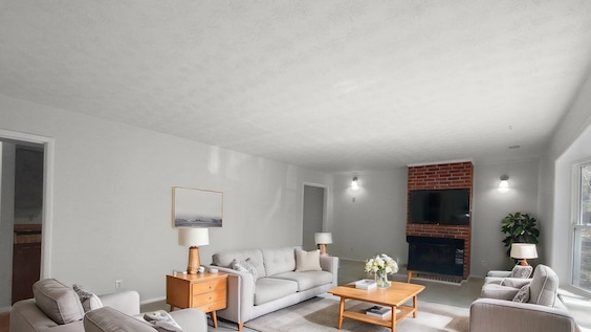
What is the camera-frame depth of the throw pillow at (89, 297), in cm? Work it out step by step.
Opposite edges: (75, 284), (89, 311)
True size across the view ≈ 20.7 cm
Size in the image = √((89 - 75)² + (311 - 284)²) = 30 px
Focal length ≈ 320 px
Distance from the camera = focal length · true size / size in the image = 320 · 20.7 / 30 = 220.8 cm
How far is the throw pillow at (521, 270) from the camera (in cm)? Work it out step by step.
Opposite edges: (511, 270), (532, 272)
True size across the view ≈ 25.9 cm
Size in the image = √((532 - 511)² + (272 - 270)²) = 21 px
Distance from the camera = focal length · true size / size in the image = 320 · 25.9 / 21 = 394.7 cm
